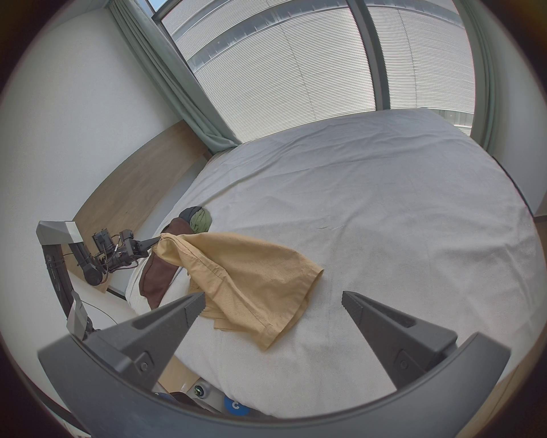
nearer to lens (point (143, 206) / point (208, 257)) = point (208, 257)
nearer to lens (point (402, 217) / point (253, 93)) = point (402, 217)
nearer to lens (point (329, 271) / point (303, 92)) = point (329, 271)
point (169, 105) range from camera = 0.974 m
point (303, 92) to point (402, 217) straight line = 1.146 m
distance from point (329, 271) to point (253, 93) = 1.323 m
